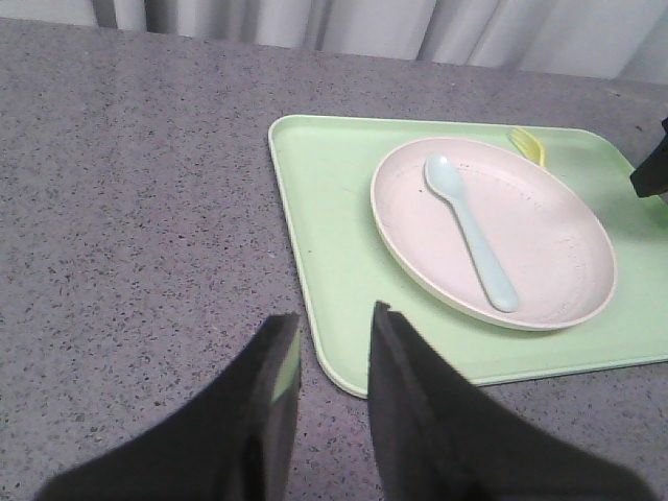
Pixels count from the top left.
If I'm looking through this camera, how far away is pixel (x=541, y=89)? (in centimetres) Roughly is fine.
Roughly 64 centimetres from the viewpoint.
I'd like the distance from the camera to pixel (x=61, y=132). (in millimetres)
That's 397 millimetres.
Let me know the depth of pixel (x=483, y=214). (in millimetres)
Roughly 436 millimetres from the viewpoint.
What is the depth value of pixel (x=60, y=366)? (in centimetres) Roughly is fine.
28 centimetres, roughly.
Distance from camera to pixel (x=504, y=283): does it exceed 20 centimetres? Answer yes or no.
Yes.
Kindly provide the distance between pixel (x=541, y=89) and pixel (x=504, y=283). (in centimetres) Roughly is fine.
Roughly 36 centimetres.
